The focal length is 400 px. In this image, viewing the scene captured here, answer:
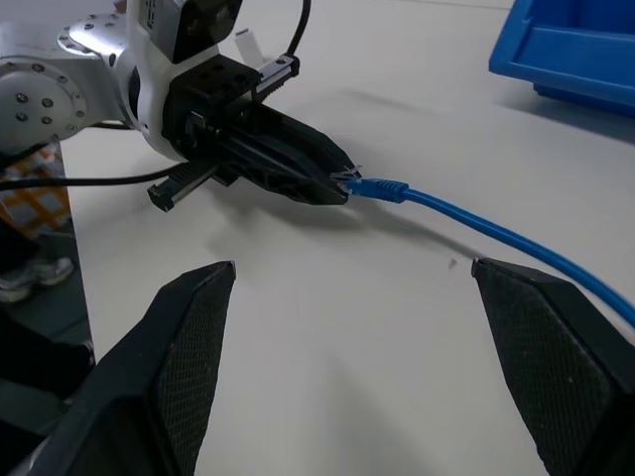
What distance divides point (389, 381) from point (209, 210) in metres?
0.165

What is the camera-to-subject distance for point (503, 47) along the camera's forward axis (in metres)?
0.209

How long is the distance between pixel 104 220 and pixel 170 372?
277 mm

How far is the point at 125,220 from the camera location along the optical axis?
0.290 metres

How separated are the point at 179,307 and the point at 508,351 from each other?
0.225 feet

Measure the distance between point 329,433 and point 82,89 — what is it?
0.766ft

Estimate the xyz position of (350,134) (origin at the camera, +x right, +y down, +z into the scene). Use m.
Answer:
(0.022, -0.068, 0.263)

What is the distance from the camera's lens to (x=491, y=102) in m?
0.242

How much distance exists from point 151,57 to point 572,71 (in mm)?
197

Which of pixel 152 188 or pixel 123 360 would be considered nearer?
pixel 123 360

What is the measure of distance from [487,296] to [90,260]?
266mm

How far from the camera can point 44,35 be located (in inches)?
9.06

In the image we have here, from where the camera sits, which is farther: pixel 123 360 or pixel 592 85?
pixel 592 85

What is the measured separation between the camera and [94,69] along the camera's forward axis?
0.749 feet

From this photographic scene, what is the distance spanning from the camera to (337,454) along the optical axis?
0.143 metres

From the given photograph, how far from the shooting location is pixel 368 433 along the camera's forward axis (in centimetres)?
14.5

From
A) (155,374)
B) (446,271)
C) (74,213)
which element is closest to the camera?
(155,374)

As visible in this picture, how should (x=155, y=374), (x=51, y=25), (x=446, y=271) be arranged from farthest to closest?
(x=51, y=25) > (x=446, y=271) > (x=155, y=374)

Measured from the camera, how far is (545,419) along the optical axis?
71mm

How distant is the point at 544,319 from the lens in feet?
0.235

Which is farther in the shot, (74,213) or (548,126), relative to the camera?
(74,213)

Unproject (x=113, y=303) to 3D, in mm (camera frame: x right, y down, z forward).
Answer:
(-124, 40, 240)

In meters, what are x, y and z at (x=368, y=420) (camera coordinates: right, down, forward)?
(0.019, 0.068, 0.148)
